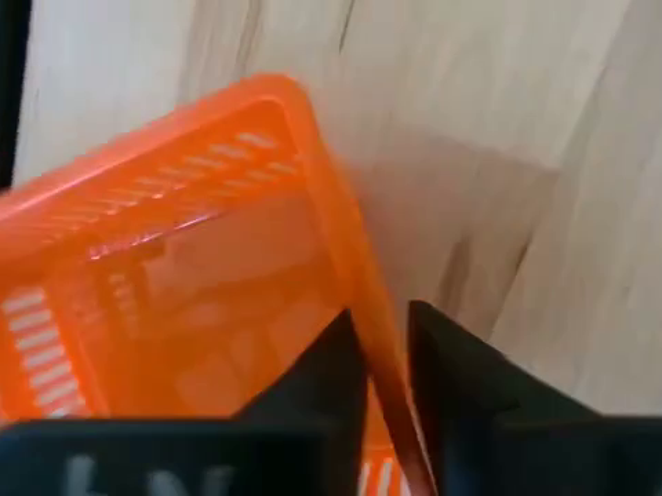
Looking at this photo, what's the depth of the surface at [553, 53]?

Approximately 10.7 centimetres.

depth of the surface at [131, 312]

Looks like 16.5 centimetres.

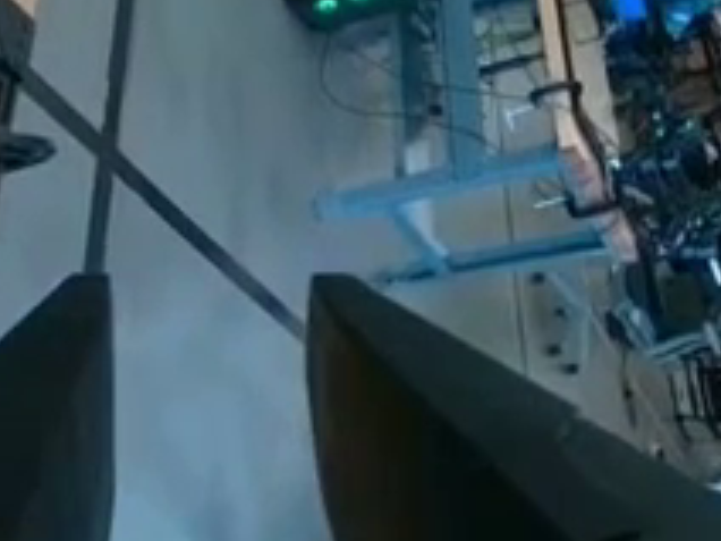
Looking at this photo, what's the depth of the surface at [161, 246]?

Approximately 282.8 centimetres.

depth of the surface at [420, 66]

Looks like 436.7 centimetres.

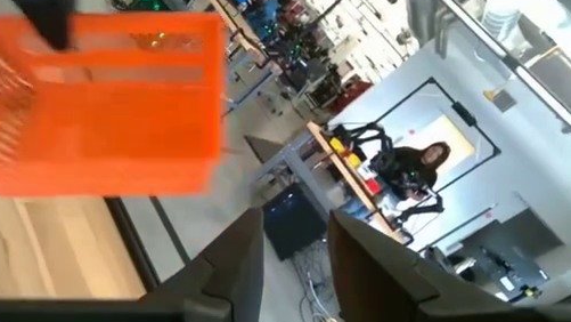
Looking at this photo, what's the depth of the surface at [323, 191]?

Approximately 330.5 centimetres.

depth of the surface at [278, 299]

Looks like 266.7 centimetres.

